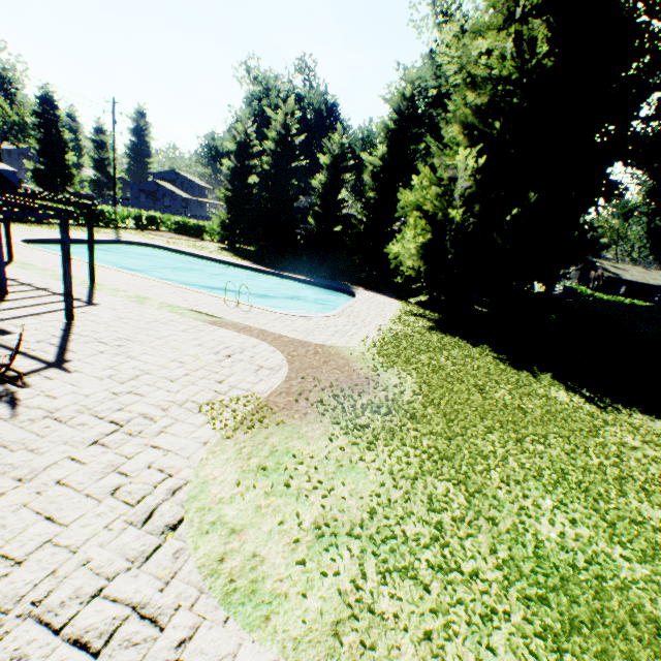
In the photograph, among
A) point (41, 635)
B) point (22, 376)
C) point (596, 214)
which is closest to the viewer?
point (41, 635)

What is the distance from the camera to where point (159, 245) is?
90.2ft

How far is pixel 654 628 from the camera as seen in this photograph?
4141mm

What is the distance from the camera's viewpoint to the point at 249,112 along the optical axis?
145ft

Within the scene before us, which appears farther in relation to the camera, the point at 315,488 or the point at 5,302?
the point at 5,302

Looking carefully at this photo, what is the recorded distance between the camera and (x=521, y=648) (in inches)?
144

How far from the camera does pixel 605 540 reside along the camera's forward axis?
5.34 metres

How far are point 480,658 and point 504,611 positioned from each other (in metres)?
0.76

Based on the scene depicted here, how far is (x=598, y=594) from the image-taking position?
4414 mm

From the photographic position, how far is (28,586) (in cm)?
338

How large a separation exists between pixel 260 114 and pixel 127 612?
177ft

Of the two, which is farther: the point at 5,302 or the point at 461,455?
the point at 5,302

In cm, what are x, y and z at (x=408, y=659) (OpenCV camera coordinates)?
(80, 336, 337)

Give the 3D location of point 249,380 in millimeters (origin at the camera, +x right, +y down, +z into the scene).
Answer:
(-2043, 1262, 8328)

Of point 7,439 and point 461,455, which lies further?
point 461,455

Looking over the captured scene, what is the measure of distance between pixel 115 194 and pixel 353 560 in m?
41.7

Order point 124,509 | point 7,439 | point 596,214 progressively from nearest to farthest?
point 124,509, point 7,439, point 596,214

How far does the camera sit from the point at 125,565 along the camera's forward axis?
373 centimetres

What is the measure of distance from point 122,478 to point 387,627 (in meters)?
4.02

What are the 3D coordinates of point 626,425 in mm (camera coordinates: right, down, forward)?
(8869, 2833, 9906)

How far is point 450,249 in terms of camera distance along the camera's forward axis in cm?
1769

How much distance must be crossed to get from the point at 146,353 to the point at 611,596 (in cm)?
1004

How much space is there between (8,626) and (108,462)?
219cm
